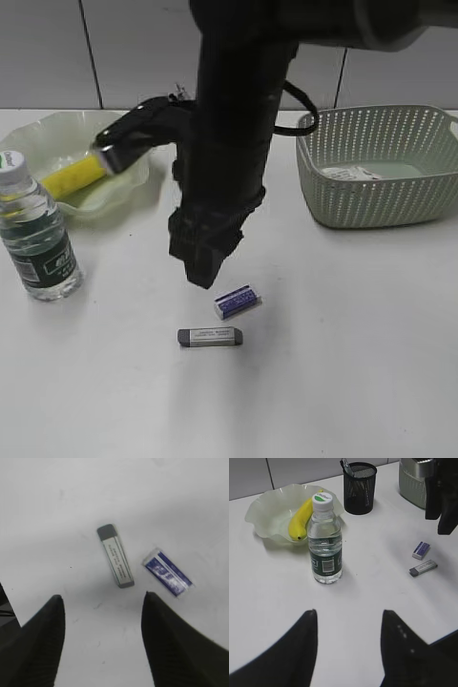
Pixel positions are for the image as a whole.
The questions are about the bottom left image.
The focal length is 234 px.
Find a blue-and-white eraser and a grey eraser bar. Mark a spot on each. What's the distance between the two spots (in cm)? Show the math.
Blue-and-white eraser: pixel (168, 573), depth: about 21.4 cm
Grey eraser bar: pixel (115, 556), depth: about 21.5 cm
Difference across the image: about 5.0 cm
Depth difference = 21.5 - 21.4 = 0.1 cm
Distance = sqrt(difference across the image^2 + depth difference^2) = sqrt(5.0^2 + 0.1^2) = 5.0 cm
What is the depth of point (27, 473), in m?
0.211
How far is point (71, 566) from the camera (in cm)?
23.4
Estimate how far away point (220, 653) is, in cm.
7.1
